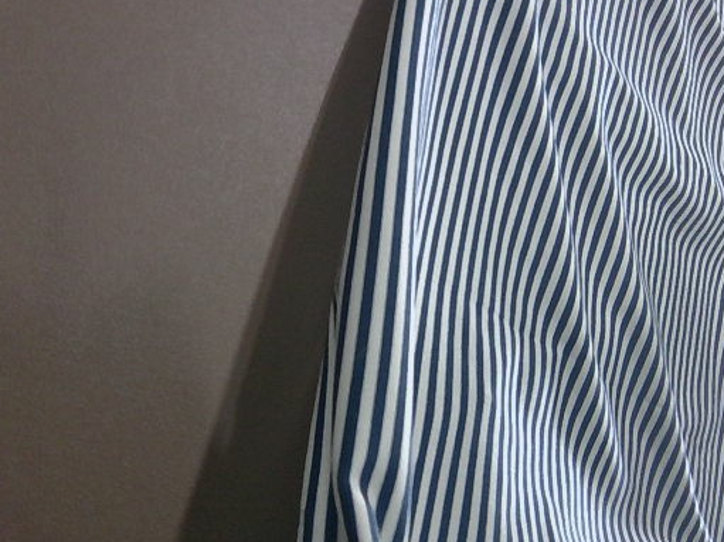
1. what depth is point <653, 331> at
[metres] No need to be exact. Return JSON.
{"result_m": 0.29}
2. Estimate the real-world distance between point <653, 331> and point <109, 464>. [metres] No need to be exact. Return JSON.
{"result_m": 0.23}
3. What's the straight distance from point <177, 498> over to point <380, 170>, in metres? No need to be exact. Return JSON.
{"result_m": 0.10}
